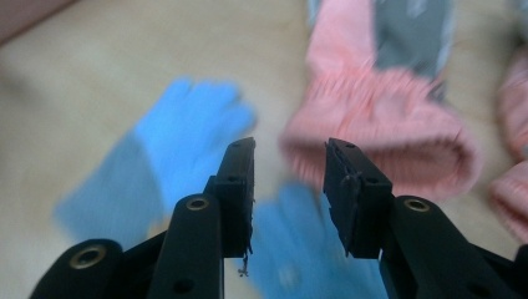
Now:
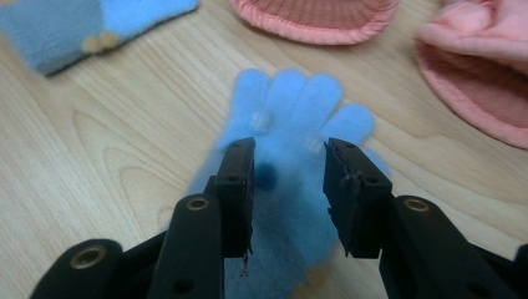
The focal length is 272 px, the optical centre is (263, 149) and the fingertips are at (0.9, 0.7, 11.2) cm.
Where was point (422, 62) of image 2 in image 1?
[502, 211]
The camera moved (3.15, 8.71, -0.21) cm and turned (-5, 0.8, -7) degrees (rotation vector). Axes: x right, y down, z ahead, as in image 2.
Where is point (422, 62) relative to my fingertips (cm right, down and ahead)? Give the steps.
Same point in image 1: (502, 211)
Lens distortion: small
Corrected for the turn = (502, 211) rotated by (5, -0.8, 7) degrees = (483, 213)
Disparity in y = 213 - 62 = 151 px
Pixels from centre = 213 - 149 = 64 px
Depth = (focal length * move down - pixels from centre * move ahead) / disparity = (272 * 8.71 - 64 * (-0.21)) / 151 = (2369.12 - (-13.44)) / 151 = 2382.56 / 151 = 15.8 cm
Right of the camera ≈ 9.4 cm
Down from the camera ≈ -5.1 cm
Offset = (right, down, depth) - fingertips = (9.4, -5.1, 15.8) - (0.9, 0.7, 11.2) = (8.5, -5.8, 4.6) cm
Between the fingers? no
